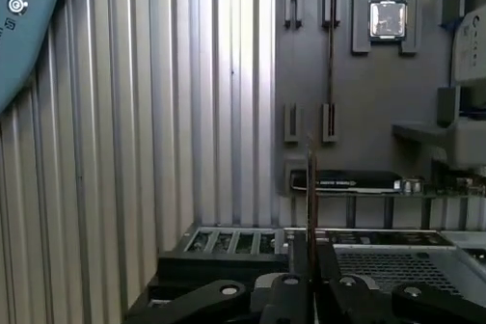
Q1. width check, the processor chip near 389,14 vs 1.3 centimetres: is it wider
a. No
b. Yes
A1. b.

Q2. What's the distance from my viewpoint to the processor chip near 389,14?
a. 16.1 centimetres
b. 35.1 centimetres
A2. b.

